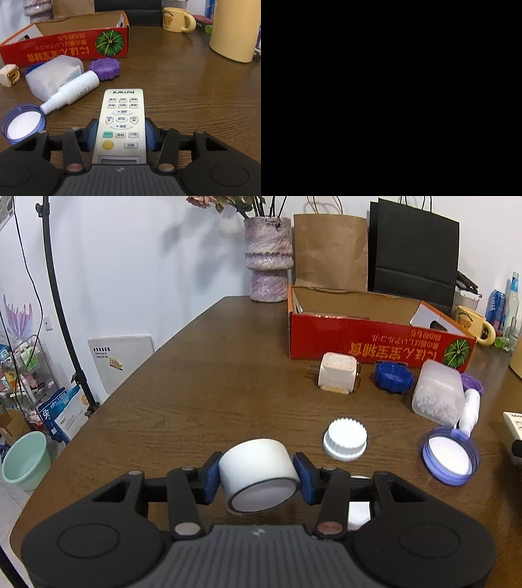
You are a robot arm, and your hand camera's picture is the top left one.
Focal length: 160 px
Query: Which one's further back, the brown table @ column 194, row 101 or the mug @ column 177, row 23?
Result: the mug
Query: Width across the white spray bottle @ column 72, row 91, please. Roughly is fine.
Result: 29 mm
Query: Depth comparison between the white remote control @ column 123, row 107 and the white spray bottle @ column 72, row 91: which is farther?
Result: the white spray bottle
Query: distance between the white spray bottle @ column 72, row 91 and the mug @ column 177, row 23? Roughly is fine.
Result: 433 mm
